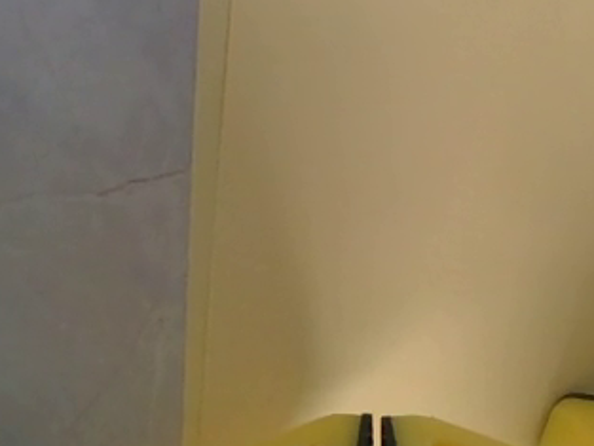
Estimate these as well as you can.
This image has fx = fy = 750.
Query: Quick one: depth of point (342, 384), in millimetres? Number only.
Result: 103
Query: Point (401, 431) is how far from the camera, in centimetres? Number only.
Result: 8.3
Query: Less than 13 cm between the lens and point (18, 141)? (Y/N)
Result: Y
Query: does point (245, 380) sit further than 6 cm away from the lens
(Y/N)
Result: Y
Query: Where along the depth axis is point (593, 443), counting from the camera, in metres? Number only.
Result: 0.116
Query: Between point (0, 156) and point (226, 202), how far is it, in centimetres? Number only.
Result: 2.4
